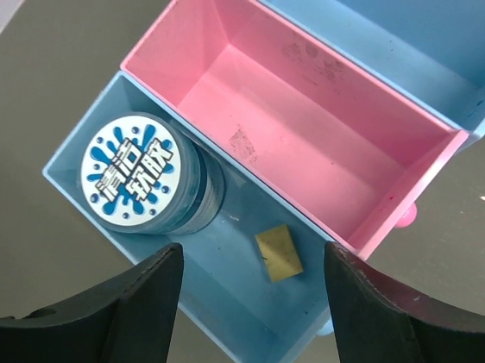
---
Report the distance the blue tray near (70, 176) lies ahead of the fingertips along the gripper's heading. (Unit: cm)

5.7 cm

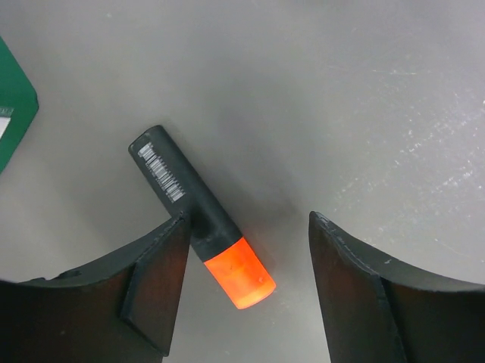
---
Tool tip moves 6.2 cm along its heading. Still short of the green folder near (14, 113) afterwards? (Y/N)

N

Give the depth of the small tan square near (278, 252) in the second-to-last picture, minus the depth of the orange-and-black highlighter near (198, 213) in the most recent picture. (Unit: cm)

6.3 cm

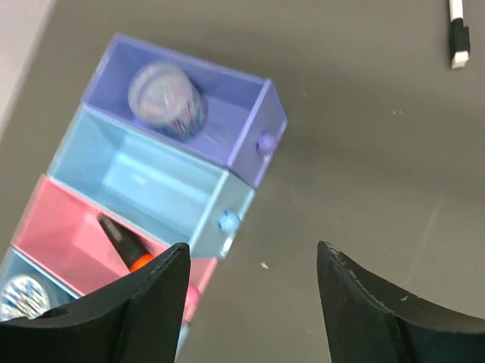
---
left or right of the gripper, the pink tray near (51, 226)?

Left

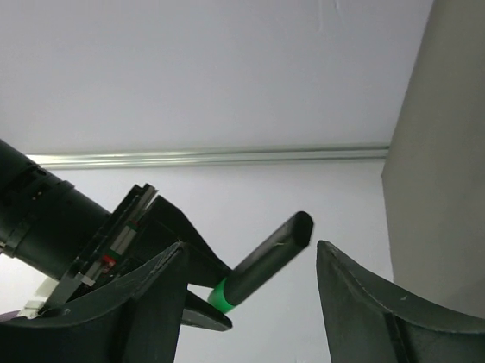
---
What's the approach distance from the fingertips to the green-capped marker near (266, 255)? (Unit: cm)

0.9 cm

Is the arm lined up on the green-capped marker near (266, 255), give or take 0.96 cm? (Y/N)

N

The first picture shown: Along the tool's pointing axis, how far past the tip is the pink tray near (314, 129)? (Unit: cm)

11.1 cm

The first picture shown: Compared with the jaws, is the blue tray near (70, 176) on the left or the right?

Left

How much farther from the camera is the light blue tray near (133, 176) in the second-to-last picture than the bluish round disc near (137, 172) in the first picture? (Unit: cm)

19.2 cm

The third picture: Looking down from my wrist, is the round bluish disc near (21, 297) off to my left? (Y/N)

Y

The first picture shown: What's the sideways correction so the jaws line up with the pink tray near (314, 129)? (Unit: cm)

Right by 4.3 cm

